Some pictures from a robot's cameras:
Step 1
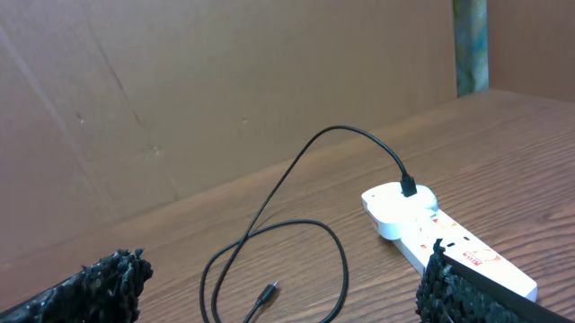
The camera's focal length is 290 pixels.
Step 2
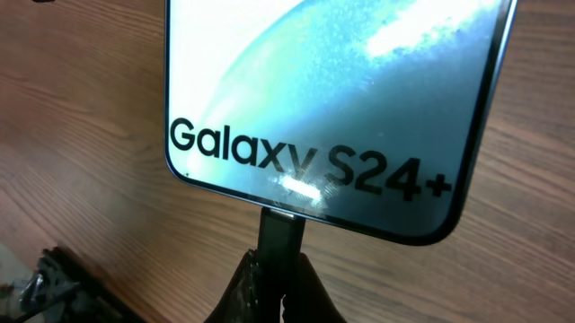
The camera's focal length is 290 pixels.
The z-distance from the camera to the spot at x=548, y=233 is 23 cm.
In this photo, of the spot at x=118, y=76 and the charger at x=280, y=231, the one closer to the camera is the charger at x=280, y=231.
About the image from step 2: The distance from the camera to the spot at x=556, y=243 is 23 cm.
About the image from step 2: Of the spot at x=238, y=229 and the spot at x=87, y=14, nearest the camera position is the spot at x=238, y=229.
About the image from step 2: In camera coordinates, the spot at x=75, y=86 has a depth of 45 cm.
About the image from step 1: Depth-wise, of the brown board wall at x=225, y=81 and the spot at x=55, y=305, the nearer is the spot at x=55, y=305.
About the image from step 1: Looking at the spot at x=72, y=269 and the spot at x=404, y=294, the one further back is the spot at x=72, y=269.
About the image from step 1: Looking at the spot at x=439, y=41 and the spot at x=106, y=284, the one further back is the spot at x=439, y=41.
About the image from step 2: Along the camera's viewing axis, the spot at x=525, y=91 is 25 cm out.
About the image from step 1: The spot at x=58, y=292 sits 6 cm from the camera.
